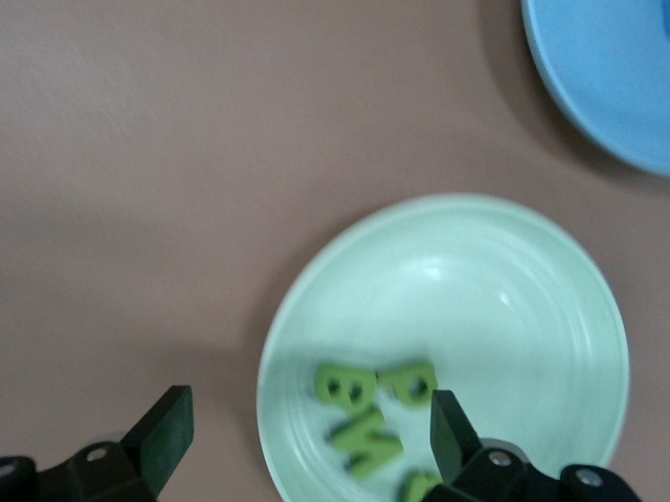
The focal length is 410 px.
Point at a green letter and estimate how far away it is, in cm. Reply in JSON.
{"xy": [371, 449], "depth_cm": 21.7}
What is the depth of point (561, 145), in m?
0.229
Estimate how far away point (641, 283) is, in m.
0.246
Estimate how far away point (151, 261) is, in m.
0.200
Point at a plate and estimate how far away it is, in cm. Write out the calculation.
Pixel: (464, 284)
Endpoints: (259, 374), (618, 315)
Apparent size = √((618 - 259)² + (374 - 315)²) = 364 px
Actual size ≈ 19.1 cm
Depth = focal length · actual size / apparent size = 410 · 19.1 / 364 = 21.5 cm
